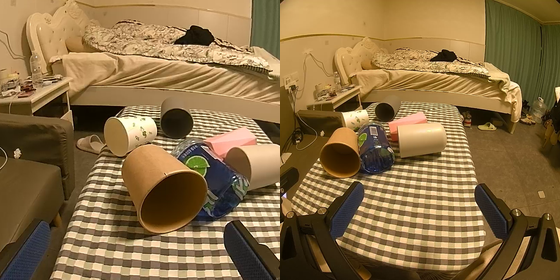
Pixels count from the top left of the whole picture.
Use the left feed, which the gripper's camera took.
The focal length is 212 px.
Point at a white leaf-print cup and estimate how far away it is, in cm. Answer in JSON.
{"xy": [130, 134], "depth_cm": 35.4}
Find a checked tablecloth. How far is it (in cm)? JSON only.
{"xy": [144, 269], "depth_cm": 20.3}
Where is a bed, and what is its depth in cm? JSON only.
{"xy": [179, 70], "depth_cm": 122.4}
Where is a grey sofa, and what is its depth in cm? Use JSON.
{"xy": [15, 183], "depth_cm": 61.4}
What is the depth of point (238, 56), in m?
1.138
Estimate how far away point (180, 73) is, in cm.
123.0
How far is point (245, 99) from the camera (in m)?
1.220
